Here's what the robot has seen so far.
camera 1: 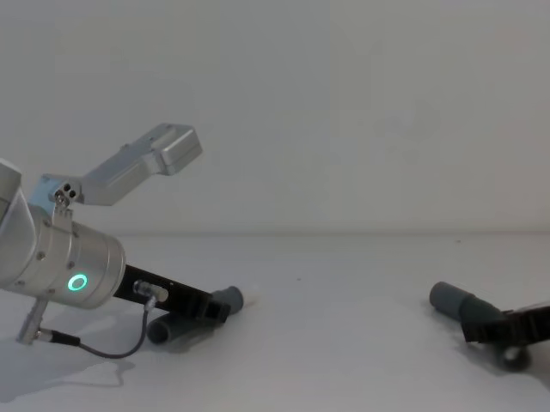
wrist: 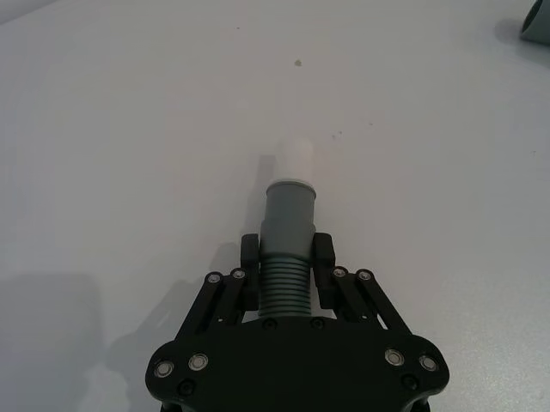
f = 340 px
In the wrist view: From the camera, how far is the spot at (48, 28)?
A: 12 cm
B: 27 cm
B
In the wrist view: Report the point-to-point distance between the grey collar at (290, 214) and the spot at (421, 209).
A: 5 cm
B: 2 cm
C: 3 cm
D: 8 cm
D
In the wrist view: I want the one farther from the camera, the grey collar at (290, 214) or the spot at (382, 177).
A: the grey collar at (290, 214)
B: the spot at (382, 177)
B
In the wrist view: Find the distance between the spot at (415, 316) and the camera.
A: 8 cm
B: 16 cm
B
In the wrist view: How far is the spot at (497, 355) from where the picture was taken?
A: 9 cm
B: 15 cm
B
